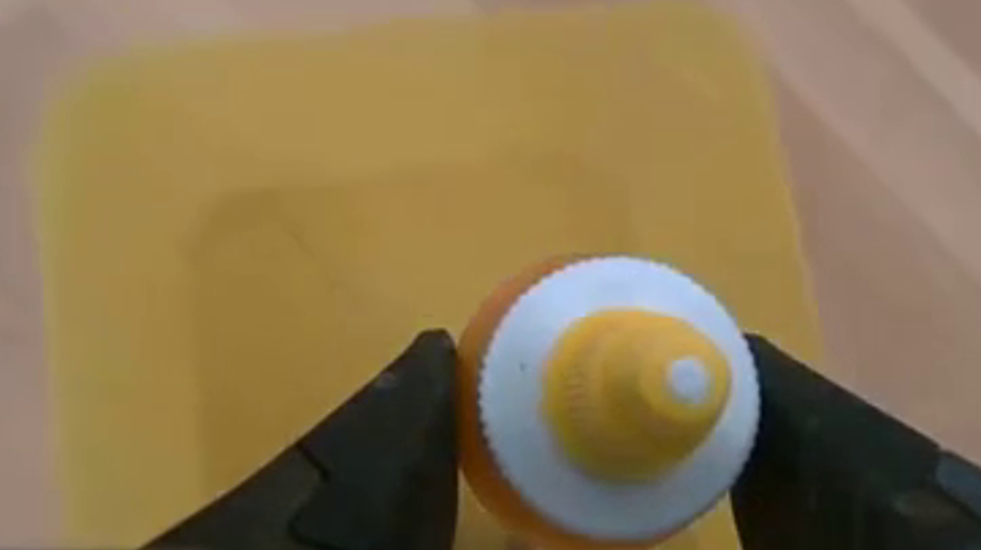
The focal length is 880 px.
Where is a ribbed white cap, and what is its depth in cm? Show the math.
Pixel: (516, 383)
Endpoints: (617, 258), (617, 540)
Span in pixels = 540 − 258 = 282 px
Real span ≈ 2.8 cm
Distance from the camera = focal length × real span ÷ span in pixels = 880 × 2.8 ÷ 282 = 8.7 cm
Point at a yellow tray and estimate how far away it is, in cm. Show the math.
Pixel: (196, 188)
Endpoints: (46, 317), (782, 170)
Span in pixels = √((782 − 46)² + (317 − 170)²) = 751 px
Real span ≈ 17.8 cm
Distance from the camera = focal length × real span ÷ span in pixels = 880 × 17.8 ÷ 751 = 20.9 cm
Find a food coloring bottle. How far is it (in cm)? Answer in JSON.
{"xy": [608, 399], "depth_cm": 8.0}
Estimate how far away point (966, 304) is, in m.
0.224
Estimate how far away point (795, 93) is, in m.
0.230
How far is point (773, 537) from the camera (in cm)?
8.6
